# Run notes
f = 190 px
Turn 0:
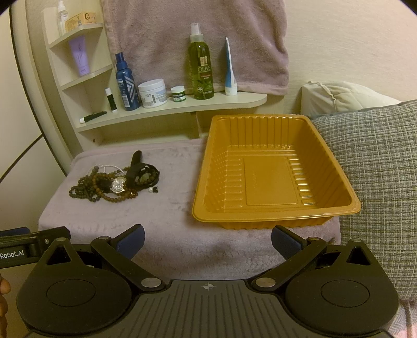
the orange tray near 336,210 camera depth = 19 cm
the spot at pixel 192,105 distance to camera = 39 cm
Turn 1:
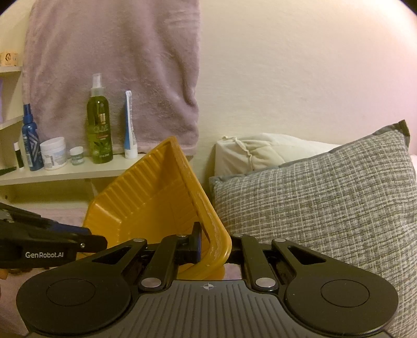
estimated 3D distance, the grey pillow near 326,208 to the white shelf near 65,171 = 45 cm
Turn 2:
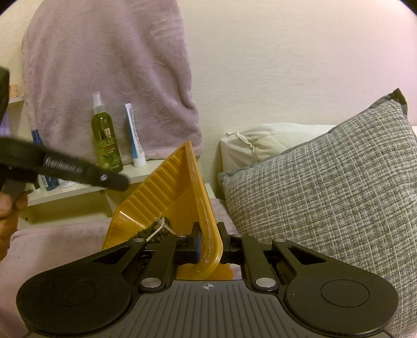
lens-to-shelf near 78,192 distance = 34 cm
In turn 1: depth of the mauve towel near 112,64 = 30 cm
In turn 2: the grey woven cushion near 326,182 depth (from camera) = 23 cm
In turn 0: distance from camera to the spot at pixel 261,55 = 36 cm
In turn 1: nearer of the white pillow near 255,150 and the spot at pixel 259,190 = The spot at pixel 259,190
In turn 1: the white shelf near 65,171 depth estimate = 31 cm
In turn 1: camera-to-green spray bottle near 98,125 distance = 32 cm
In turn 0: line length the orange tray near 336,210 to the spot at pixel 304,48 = 42 cm
